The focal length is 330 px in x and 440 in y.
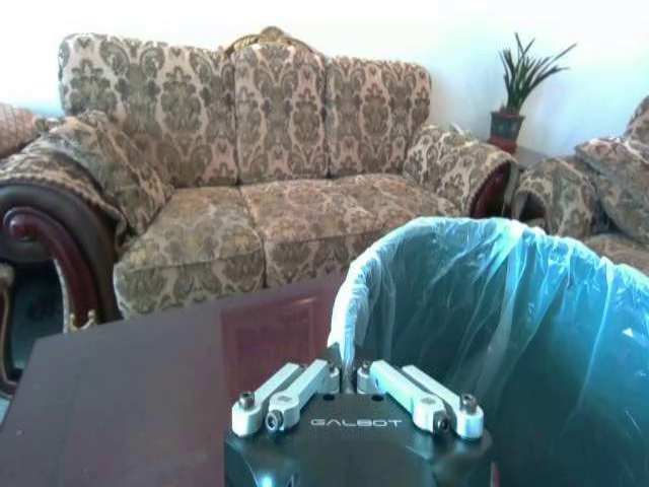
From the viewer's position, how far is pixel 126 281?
1128mm

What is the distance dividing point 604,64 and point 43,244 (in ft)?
12.904

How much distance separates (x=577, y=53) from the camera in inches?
116.32

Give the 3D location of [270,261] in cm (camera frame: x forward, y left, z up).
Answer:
(131.8, 23.3, -4.1)

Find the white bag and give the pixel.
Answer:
[487, 304]

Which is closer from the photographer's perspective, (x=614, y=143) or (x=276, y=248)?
(x=276, y=248)

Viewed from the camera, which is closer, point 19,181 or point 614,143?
point 19,181

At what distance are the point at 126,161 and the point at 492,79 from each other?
2718mm

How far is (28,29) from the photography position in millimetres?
1511

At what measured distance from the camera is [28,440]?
0.555 m

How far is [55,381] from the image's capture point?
657 mm

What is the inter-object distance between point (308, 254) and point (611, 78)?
10.115ft

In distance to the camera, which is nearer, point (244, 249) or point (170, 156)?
point (244, 249)

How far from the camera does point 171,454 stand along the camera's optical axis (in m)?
0.552

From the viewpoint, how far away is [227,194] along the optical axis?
63.40 inches

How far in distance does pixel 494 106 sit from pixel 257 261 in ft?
8.148

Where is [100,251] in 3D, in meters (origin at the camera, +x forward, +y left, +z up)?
(1.116, 0.777, -0.009)

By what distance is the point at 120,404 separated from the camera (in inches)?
24.60
